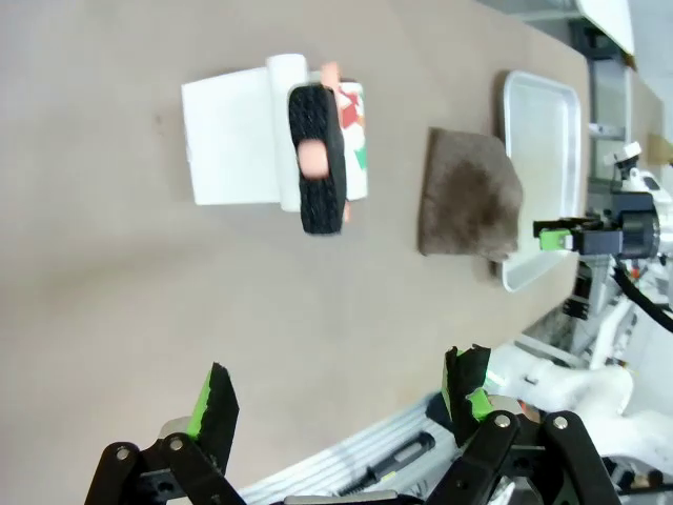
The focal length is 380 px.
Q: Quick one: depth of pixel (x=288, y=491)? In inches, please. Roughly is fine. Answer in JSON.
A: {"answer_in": 26}
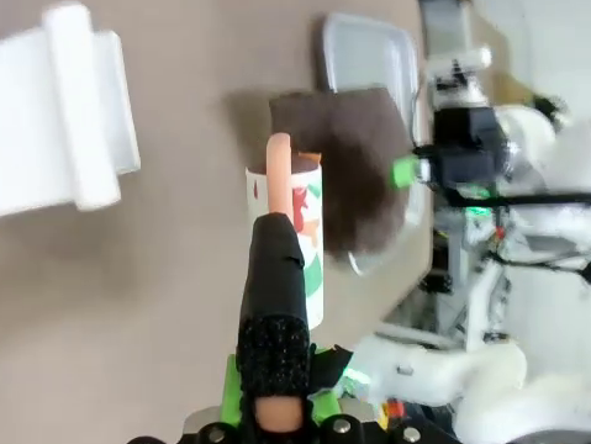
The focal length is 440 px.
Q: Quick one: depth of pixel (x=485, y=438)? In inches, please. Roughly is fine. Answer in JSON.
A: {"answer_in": 28}
